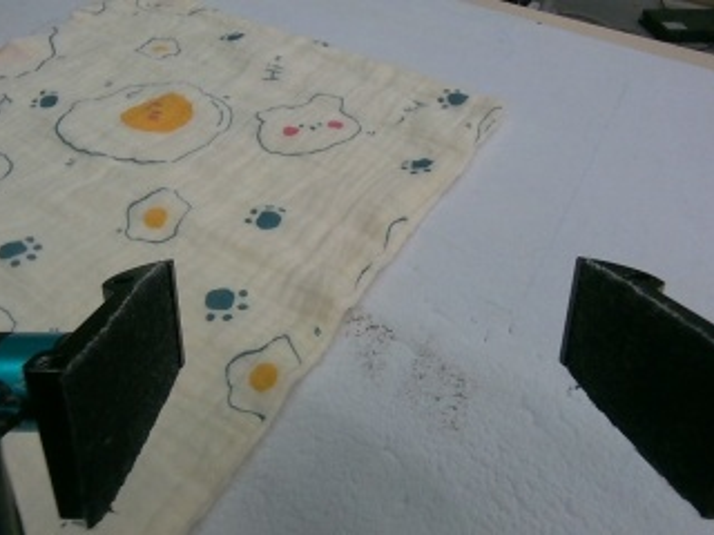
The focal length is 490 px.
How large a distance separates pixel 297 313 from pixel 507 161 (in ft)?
0.440

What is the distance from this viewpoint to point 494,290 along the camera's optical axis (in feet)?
0.620

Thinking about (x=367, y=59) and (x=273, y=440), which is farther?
(x=367, y=59)

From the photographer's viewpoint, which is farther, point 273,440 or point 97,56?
point 97,56

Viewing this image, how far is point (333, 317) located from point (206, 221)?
7.2 centimetres

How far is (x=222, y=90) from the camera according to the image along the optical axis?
270mm

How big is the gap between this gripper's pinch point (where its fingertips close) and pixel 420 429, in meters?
0.062

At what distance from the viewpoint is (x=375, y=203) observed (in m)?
0.216

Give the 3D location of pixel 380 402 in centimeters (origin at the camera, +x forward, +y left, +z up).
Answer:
(15.7, -0.7, -4.3)

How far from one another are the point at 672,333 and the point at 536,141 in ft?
0.658

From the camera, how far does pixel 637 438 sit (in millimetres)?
81

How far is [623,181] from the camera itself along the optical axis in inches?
9.34

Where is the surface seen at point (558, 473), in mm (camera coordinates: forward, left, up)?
(147, -59, -61)

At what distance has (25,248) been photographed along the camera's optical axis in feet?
0.611

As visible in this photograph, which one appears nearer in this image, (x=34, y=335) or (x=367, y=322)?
(x=34, y=335)

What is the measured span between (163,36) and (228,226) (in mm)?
186

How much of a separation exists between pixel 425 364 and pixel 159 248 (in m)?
0.113

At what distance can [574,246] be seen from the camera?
0.208 metres

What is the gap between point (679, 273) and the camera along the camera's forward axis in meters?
0.202

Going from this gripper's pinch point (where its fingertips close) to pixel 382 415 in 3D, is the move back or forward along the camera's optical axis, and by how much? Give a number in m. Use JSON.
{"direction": "forward", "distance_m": 0.041}

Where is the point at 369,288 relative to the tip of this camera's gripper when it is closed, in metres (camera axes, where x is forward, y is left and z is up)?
(0.073, -0.004, -0.002)

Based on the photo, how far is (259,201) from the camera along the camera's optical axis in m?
0.213

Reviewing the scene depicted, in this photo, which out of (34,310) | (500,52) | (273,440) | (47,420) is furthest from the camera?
(500,52)

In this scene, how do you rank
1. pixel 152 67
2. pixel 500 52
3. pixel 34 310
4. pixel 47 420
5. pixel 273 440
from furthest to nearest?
pixel 500 52 > pixel 152 67 > pixel 34 310 > pixel 273 440 > pixel 47 420

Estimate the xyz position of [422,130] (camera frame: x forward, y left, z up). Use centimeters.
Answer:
(25.5, -3.4, 7.1)

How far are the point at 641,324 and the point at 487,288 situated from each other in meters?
0.110

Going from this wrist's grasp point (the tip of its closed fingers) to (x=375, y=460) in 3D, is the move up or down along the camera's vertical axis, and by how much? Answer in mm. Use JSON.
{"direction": "down", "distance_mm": 51}
